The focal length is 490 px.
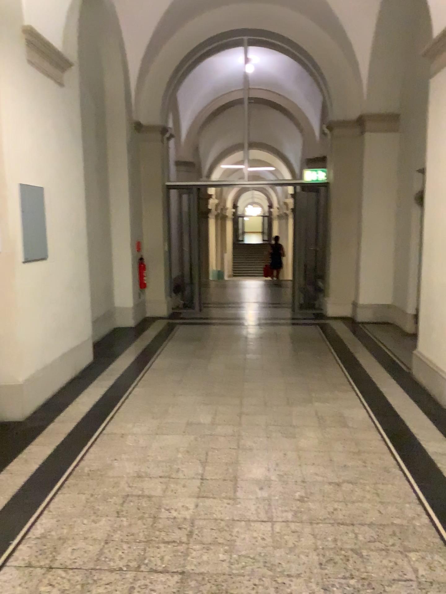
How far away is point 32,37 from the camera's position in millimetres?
3967

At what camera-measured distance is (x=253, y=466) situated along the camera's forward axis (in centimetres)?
308

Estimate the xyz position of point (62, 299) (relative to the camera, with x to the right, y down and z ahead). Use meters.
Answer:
(-1.51, 0.08, 4.66)

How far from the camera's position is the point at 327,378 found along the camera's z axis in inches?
188

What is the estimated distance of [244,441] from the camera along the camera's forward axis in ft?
11.3

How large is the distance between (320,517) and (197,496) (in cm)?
68

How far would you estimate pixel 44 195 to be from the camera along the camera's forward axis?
4.20 meters

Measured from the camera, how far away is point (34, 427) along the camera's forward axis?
3.68 metres

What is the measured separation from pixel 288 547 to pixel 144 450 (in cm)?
130

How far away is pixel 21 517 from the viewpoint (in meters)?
2.54

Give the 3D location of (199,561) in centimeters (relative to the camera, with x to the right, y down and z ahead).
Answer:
(-10, 122, 221)

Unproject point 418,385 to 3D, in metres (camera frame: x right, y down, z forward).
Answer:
(1.78, 0.86, 4.47)

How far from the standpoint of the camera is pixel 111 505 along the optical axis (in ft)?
8.70

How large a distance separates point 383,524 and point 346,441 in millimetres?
936

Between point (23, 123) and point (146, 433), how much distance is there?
254cm

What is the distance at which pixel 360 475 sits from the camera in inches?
116

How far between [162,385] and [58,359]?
99 centimetres

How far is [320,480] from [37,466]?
175cm
